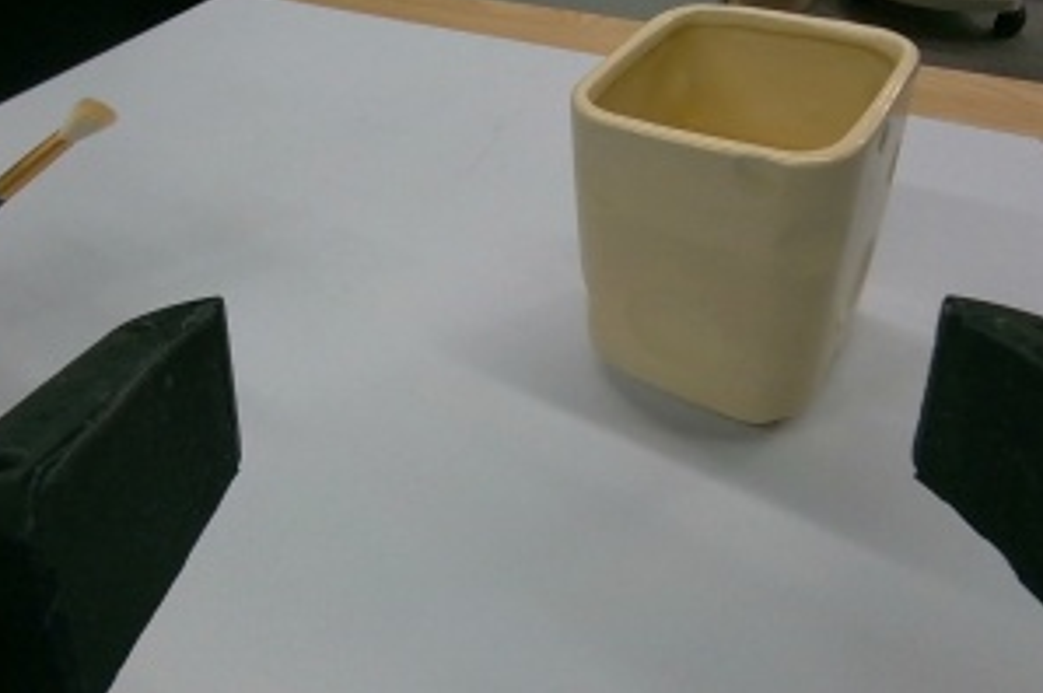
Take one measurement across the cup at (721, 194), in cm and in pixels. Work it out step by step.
True size ≈ 12.6 cm
Edges: (679, 392), (760, 12)
Size in the image = √((760 - 679)² + (392 - 12)²) = 389 px
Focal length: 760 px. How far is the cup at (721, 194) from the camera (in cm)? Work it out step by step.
Depth = focal length · true size / size in the image = 760 · 12.6 / 389 = 24.6 cm
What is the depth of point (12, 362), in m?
0.324
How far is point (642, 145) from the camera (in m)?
0.200
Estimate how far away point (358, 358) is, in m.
0.300
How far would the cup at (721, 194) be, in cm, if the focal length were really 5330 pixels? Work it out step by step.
Depth = focal length · true size / size in the image = 5330 · 12.6 / 389 = 172.6 cm
